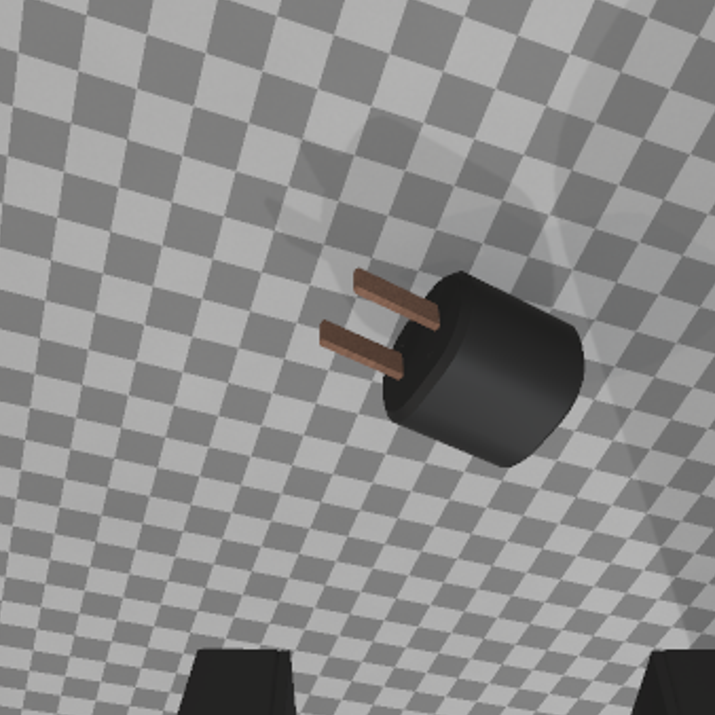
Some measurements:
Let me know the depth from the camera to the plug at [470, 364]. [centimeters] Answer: 15.7 cm
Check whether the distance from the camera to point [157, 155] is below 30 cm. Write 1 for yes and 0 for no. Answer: 1
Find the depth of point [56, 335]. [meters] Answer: 0.184 m
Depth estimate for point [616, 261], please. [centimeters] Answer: 17.4 cm
